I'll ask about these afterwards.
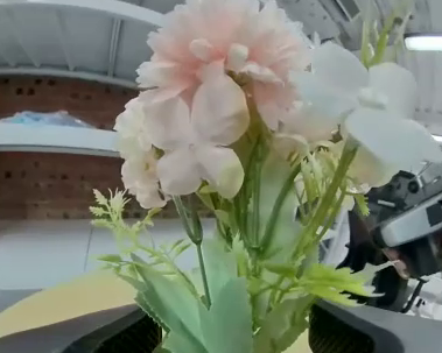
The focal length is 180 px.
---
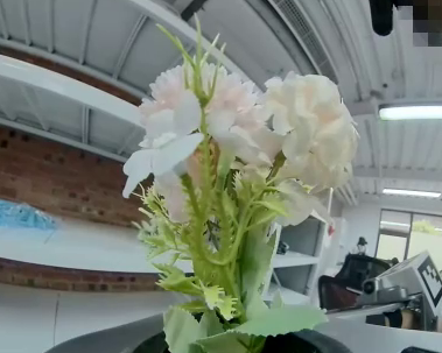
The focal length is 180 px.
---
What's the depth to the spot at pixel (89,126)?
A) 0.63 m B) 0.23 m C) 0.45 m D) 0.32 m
A
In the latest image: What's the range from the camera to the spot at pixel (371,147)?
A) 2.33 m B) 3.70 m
A
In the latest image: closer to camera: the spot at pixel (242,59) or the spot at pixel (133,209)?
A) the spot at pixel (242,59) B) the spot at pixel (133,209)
B
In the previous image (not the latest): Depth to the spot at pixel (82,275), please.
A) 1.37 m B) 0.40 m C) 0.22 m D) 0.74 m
B
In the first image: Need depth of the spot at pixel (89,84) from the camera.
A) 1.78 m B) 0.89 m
B
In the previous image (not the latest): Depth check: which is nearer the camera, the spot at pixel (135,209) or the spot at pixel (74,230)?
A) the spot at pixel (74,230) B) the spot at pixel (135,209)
A
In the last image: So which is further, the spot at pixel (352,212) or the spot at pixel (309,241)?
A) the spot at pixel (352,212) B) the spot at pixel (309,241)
A
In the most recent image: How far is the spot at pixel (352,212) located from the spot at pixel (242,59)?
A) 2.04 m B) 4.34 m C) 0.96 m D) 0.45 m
B
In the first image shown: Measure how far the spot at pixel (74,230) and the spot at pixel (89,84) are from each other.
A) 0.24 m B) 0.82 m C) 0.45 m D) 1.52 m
B
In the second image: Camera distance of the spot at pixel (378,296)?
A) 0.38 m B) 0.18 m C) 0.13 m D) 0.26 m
C
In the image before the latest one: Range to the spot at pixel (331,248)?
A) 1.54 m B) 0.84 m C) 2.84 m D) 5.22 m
A
